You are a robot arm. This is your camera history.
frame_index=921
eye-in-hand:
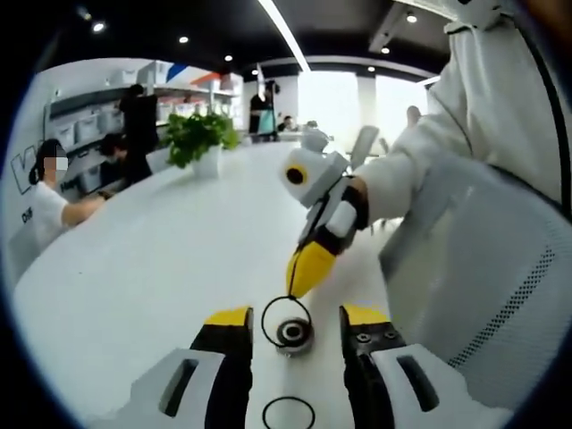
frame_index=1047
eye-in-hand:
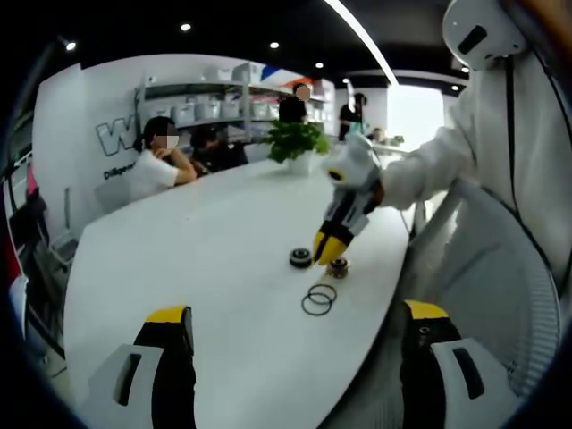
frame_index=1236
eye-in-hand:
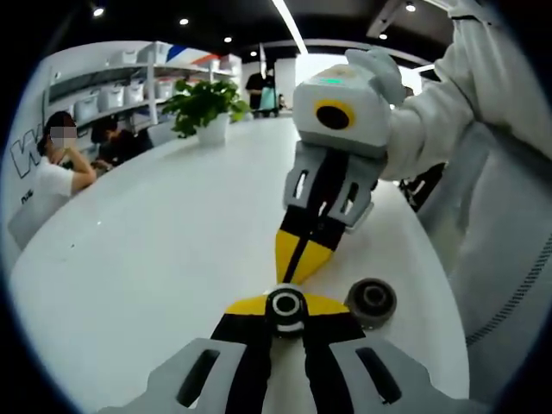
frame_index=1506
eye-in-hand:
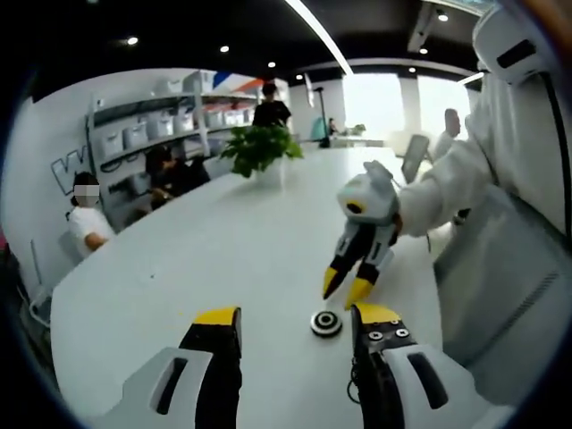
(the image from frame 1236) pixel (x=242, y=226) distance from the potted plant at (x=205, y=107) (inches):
22
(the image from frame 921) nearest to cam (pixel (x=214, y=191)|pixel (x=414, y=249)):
pixel (x=414, y=249)
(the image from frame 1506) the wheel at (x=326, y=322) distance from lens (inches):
9
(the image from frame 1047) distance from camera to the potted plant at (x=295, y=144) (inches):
34
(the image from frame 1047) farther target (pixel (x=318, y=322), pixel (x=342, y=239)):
pixel (x=342, y=239)
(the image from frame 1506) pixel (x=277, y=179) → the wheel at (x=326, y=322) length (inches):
28
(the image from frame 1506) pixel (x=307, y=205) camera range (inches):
24
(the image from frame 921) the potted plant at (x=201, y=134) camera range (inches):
24
